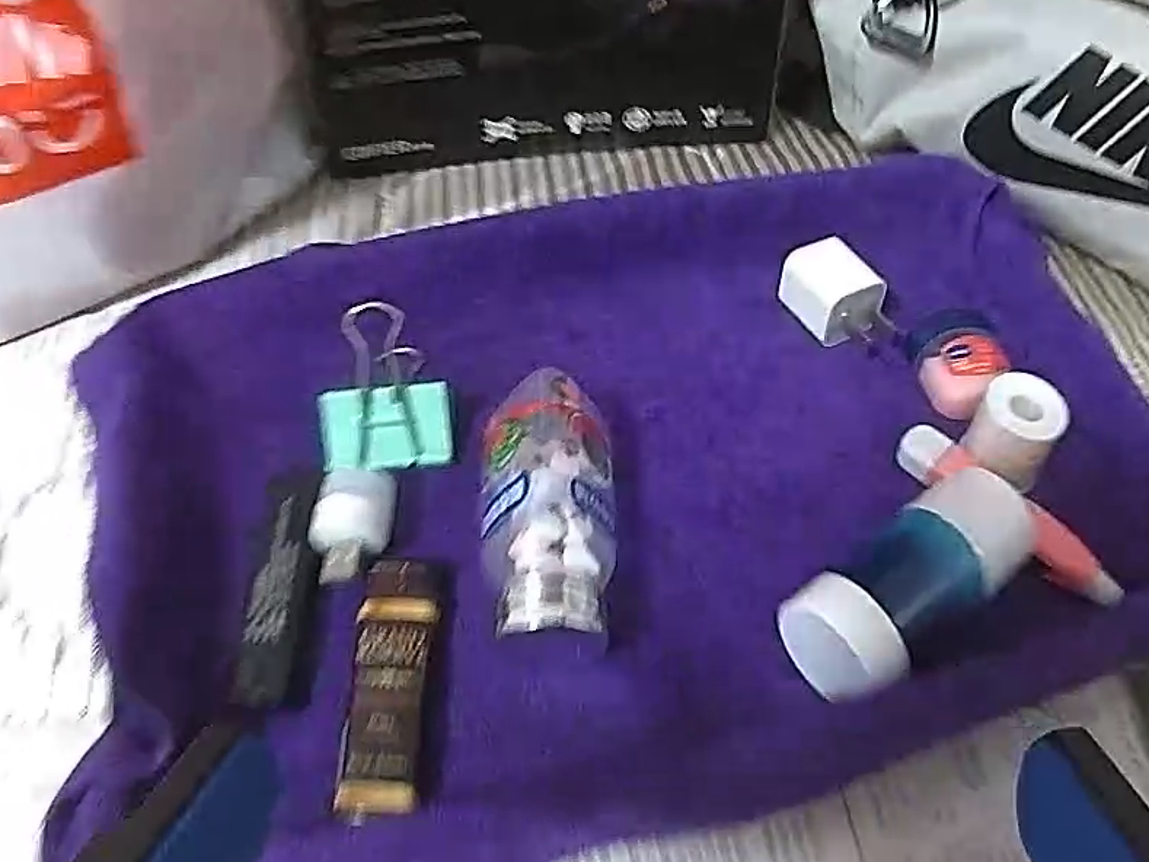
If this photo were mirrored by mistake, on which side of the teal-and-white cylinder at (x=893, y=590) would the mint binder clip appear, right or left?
right
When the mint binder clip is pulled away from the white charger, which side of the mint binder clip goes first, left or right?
left
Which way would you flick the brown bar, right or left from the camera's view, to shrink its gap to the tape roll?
right
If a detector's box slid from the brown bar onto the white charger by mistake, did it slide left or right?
right
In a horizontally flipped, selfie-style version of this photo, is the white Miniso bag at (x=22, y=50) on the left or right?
right
